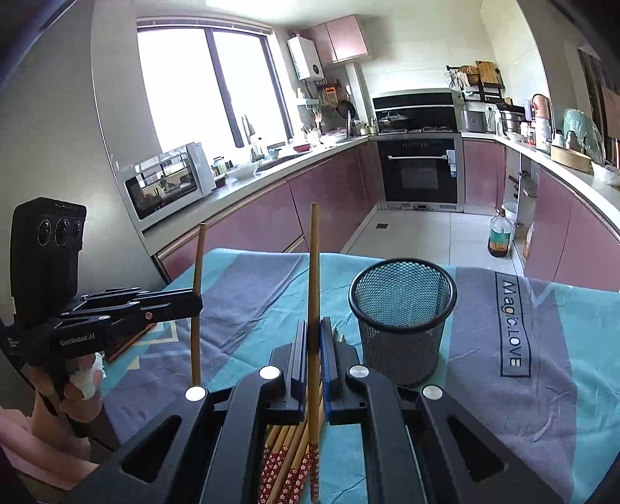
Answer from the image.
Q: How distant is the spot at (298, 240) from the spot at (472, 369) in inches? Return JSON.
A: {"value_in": 43.1}
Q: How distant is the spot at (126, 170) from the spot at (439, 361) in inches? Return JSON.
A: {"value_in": 38.7}
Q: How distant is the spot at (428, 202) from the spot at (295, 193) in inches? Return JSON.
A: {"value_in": 60.2}
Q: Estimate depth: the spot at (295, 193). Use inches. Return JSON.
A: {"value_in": 45.6}
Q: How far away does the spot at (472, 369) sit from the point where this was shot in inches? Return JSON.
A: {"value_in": 7.2}
